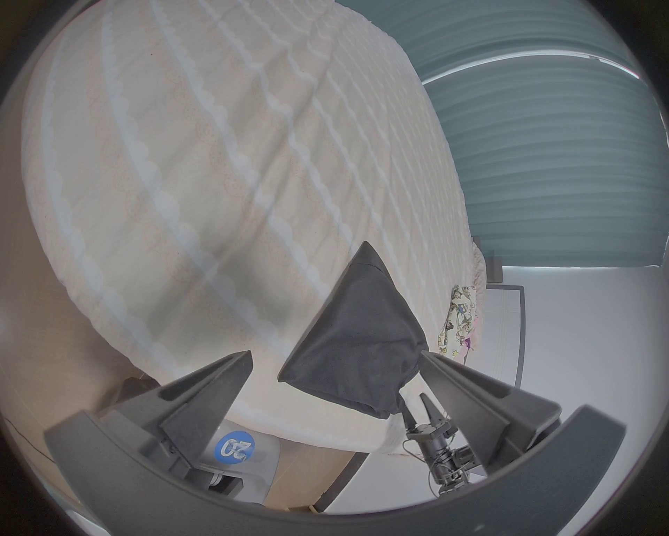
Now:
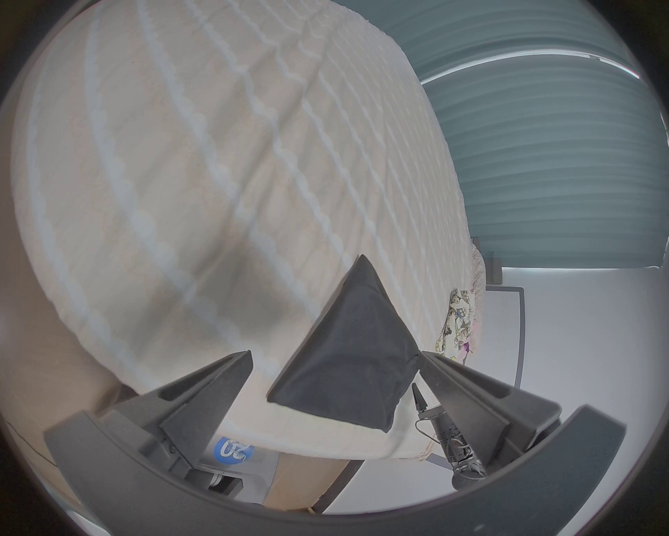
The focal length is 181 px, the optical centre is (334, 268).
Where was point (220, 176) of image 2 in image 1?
[240, 164]
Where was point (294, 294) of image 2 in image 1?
[308, 278]
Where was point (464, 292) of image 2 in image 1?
[465, 288]
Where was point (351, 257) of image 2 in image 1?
[358, 244]
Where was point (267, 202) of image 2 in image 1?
[284, 190]
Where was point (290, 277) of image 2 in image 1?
[304, 262]
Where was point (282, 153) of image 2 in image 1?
[297, 146]
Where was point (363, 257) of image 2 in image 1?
[368, 243]
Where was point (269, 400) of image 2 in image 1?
[280, 379]
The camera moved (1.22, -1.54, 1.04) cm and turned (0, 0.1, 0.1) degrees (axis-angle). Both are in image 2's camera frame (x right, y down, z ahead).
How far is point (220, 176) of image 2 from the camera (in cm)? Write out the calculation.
Match in image 1: (240, 164)
Lens distortion: too large to triangulate
Depth by eye ≈ 12.6 cm
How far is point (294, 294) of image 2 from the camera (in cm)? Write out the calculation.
Match in image 1: (308, 278)
Lens distortion: small
Without the rotation = (308, 278) rotated by (0, -0.1, -0.1) degrees = (308, 278)
Disparity in y = 278 - 294 = -16 px
Pixels from centre = 278 - 268 = 10 px
Depth = (focal length · move down - pixels from centre · move ahead) / disparity = (181 · (-1.54) - 10 · 1.04) / (-16) = (-278.74 - 10.4) / (-16) = -289.14 / (-16) = 18.1 cm
